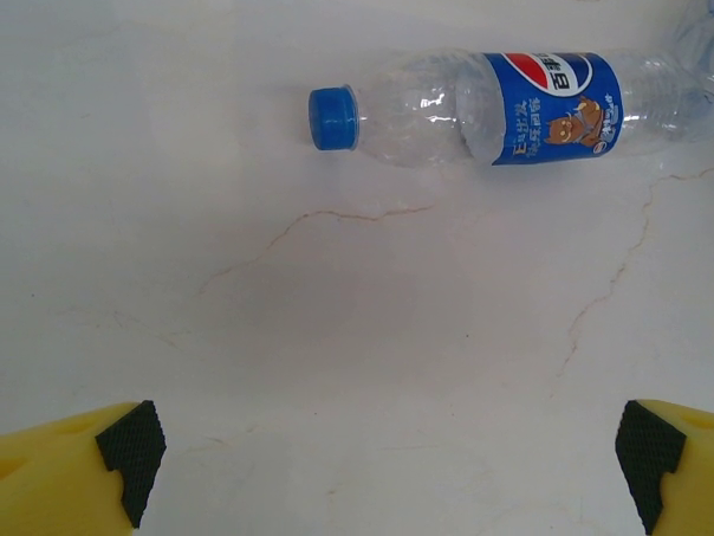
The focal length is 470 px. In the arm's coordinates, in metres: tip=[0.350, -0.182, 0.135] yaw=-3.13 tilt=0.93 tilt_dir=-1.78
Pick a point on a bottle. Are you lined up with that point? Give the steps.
Bottle: at (447, 104)
Going straight down, the gripper lands at: (311, 452)
Offset right in the picture: about 0.054 m
Offset up in the picture: about 0.160 m
Picture right, in the arm's axes = (cos(yaw), sin(yaw)) = (cos(-3.13), sin(-3.13)) = (-1.000, -0.012)
Picture up, in the arm's axes = (-sin(yaw), cos(yaw)) = (0.012, -1.000)
Move = offset right * picture right + offset up * picture up = 0.054 * (-1.000, -0.012) + 0.160 * (0.012, -1.000) = (-0.052, -0.161) m
Target = tip + move = (0.350, -0.182) + (-0.052, -0.161) = (0.298, -0.343) m
Distance to move = sqrt((-0.052)^2 + (-0.161)^2) = 0.169 m
Lined up (within 0.02 m)? 0.169 >= 0.02, so no
